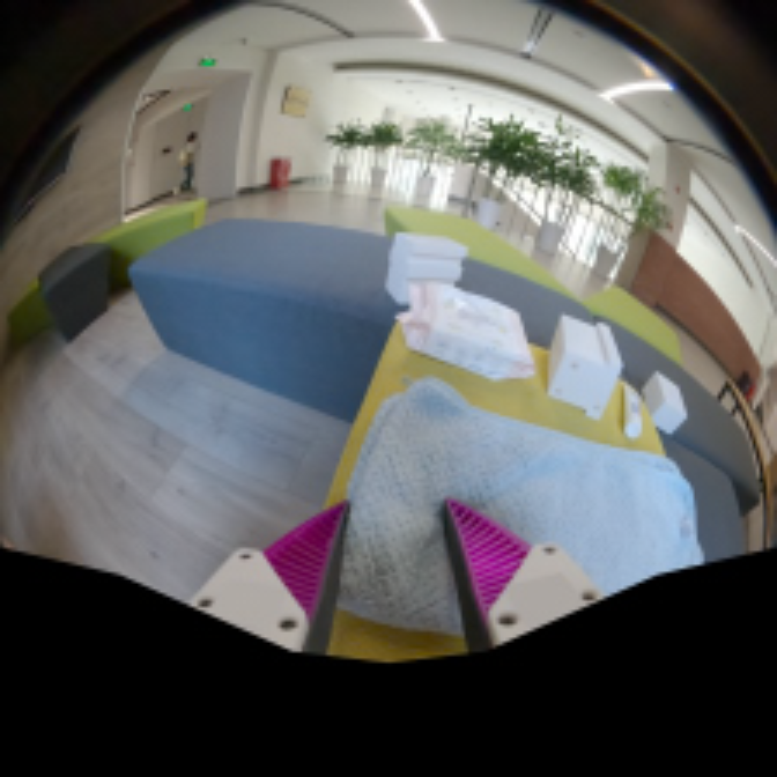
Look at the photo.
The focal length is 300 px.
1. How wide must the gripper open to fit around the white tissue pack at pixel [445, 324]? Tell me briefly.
Maybe 5.5 inches.
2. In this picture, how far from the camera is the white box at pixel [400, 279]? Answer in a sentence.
The camera is 19.4 inches from the white box at pixel [400, 279].
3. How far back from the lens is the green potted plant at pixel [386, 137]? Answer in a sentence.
Its depth is about 174.1 inches.
